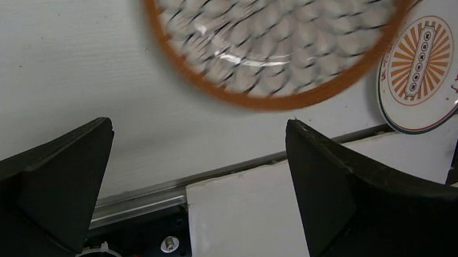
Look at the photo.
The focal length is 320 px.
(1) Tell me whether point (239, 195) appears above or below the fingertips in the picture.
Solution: below
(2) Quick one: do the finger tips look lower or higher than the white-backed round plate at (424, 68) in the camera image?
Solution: lower
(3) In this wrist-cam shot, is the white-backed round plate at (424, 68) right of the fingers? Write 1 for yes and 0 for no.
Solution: 1
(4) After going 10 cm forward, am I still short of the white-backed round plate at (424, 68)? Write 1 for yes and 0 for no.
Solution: 1
